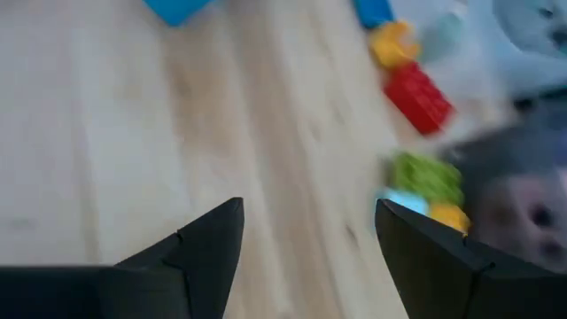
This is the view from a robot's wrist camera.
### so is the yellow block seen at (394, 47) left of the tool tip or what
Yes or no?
No.

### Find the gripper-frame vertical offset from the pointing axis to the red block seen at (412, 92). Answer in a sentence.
On the wrist cam picture, the red block seen at (412, 92) is away from where the fingers aim, vertically, by 1.0 inches up.

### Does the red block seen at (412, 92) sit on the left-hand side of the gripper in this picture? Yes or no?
No.

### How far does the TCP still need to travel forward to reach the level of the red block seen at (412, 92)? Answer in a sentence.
The forward offset of the red block seen at (412, 92) from the gripper's fingertips along the tool axis is 6.0 inches.

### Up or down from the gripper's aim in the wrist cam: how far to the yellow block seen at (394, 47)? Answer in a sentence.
The gripper's vertical error to the yellow block seen at (394, 47), expressed in its own frame, is 2.4 inches up.

